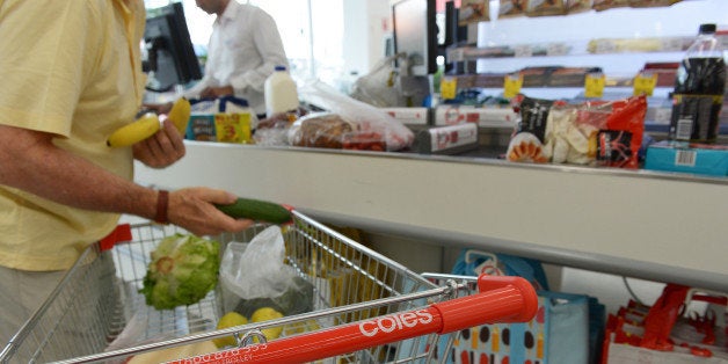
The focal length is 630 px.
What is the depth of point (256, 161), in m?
1.731
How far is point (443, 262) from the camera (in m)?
1.813
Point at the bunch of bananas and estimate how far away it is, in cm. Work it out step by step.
Location: (151, 125)
Opposite edges: (107, 143), (191, 108)
Size in the image = √((191 − 107)² + (143 − 108)²) = 91 px
Physical size ≈ 16.9 cm
Distance from the camera = focal length × physical size ÷ size in the image = 630 × 16.9 ÷ 91 = 117.0 cm
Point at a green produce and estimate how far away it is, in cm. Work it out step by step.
Location: (181, 271)
Opposite edges: (146, 303), (216, 241)
Size in the image = √((216 − 146)² + (303 − 241)²) = 94 px
Physical size ≈ 18.9 cm
Distance from the camera = focal length × physical size ÷ size in the image = 630 × 18.9 ÷ 94 = 126.7 cm
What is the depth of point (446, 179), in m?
1.402
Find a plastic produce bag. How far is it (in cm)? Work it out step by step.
Location: (347, 123)
Opposite edges: (296, 121), (414, 138)
Size in the image = √((414 − 296)² + (138 − 121)²) = 119 px
Physical size ≈ 31.8 cm
Distance from the camera = focal length × physical size ÷ size in the image = 630 × 31.8 ÷ 119 = 168.4 cm
